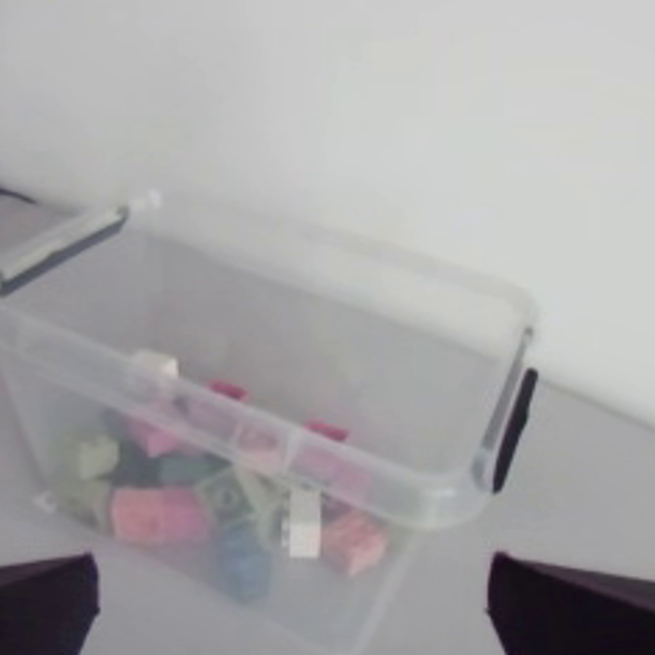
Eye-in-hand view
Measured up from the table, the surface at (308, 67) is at 9.5 in.
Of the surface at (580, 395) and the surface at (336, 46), the surface at (580, 395) is lower.
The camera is 13.1 in above the table.
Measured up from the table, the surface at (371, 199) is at 4.7 in.
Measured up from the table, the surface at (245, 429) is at 6.8 in.
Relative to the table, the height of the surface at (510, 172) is 7.4 in.
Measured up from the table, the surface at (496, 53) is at 11.5 in.
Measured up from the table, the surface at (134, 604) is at 0.0 in.
